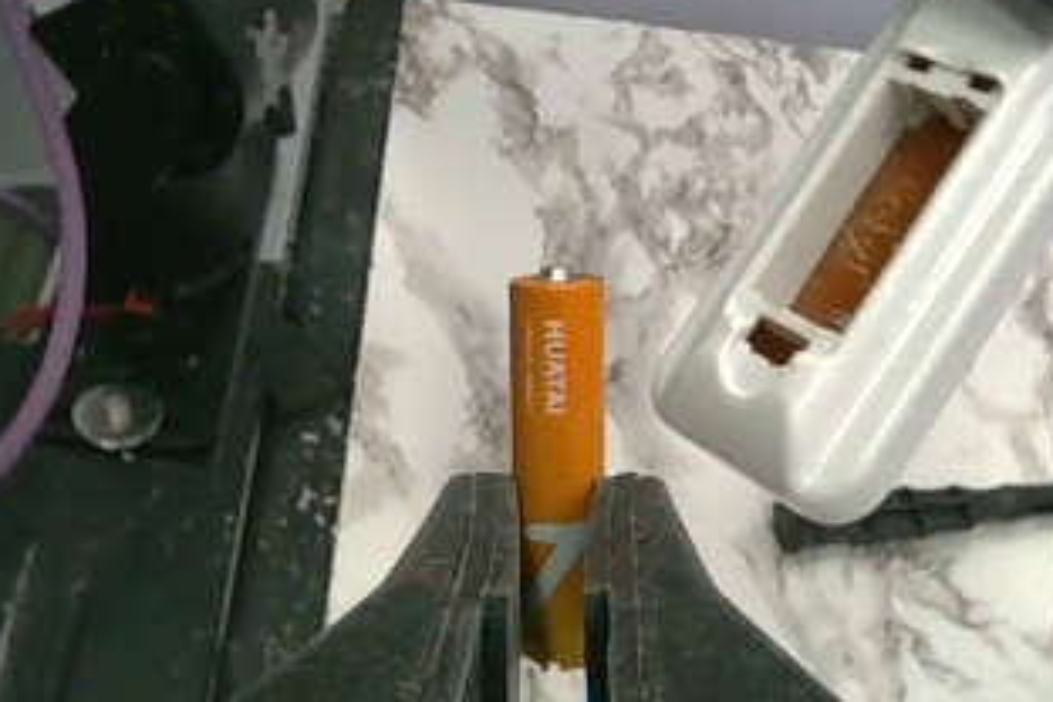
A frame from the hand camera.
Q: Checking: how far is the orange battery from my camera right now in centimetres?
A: Roughly 14.0 centimetres.
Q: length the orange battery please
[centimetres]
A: About 4.4 centimetres, I think.
